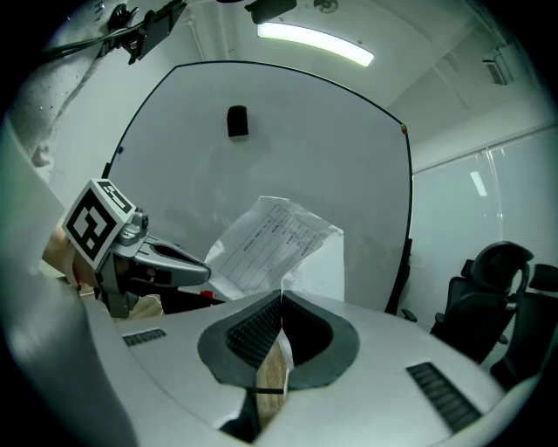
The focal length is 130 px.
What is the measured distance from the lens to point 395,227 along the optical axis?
374 mm

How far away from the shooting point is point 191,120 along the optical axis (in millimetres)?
287

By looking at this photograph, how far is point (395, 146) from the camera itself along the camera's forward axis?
0.390m

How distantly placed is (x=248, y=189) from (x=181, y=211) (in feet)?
0.584

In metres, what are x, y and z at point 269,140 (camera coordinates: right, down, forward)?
(-0.031, -0.217, 0.318)

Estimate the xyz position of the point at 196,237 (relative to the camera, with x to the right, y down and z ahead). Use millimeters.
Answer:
(-206, 37, 288)

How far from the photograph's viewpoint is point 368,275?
354 mm

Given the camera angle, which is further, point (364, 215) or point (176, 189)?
point (364, 215)

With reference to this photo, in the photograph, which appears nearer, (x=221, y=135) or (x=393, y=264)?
(x=221, y=135)

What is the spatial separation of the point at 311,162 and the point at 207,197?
11.16 inches

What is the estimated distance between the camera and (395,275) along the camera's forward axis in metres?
0.375

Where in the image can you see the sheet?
(271, 240)

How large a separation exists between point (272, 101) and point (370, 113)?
40.0 cm

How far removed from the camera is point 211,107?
0.296 m

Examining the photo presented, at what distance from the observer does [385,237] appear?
14.41 inches

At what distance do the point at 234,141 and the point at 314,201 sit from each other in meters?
0.261

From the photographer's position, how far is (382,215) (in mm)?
365

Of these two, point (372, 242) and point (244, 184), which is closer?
point (244, 184)
